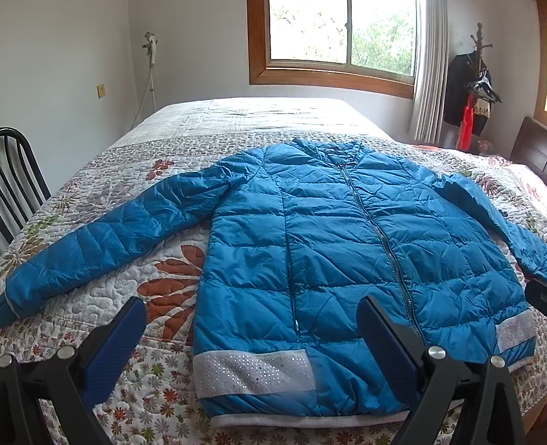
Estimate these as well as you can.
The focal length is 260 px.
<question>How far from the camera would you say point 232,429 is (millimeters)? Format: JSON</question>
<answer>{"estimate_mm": 156}</answer>
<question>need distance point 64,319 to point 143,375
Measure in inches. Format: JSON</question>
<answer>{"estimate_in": 5.8}</answer>
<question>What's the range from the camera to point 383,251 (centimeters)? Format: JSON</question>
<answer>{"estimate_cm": 29.4}</answer>
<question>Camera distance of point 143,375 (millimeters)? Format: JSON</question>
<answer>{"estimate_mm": 189}</answer>
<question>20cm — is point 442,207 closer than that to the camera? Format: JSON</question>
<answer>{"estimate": false}</answer>
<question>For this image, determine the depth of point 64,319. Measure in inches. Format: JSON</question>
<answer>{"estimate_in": 8.9}</answer>
